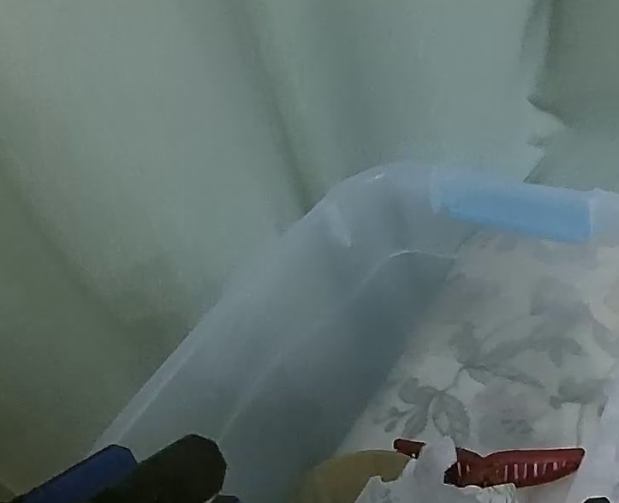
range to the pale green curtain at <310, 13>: 0.371 m
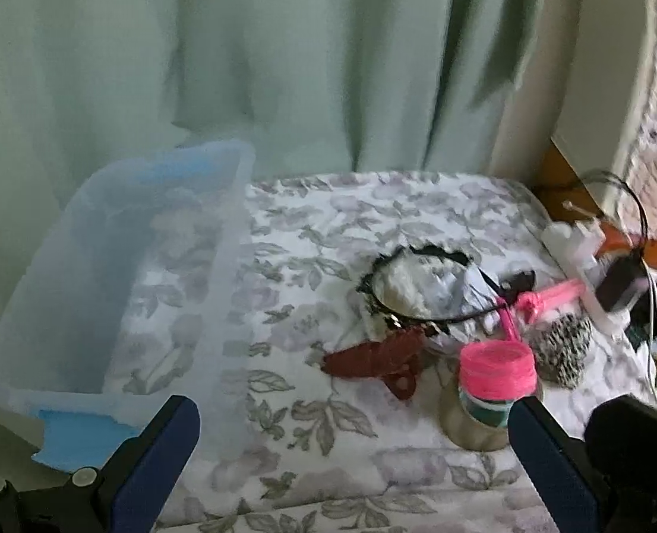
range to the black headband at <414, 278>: 0.351 m
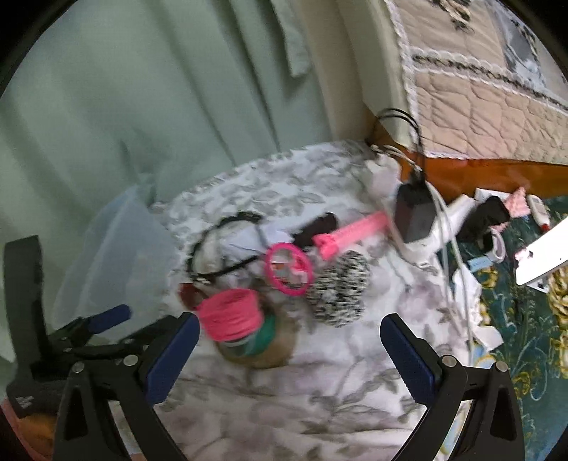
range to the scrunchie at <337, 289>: 0.230 m
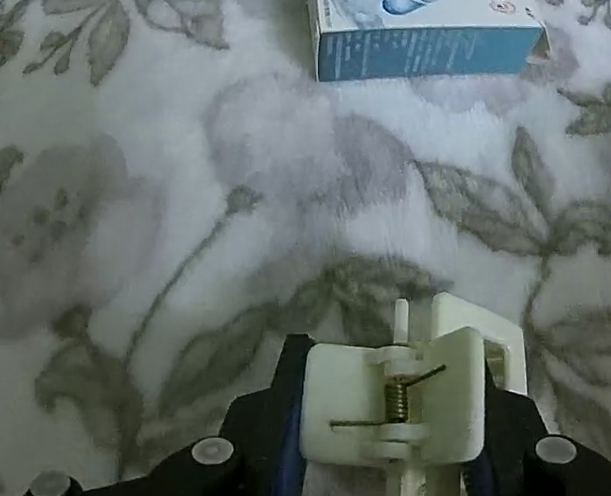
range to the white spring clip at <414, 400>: 0.092 m
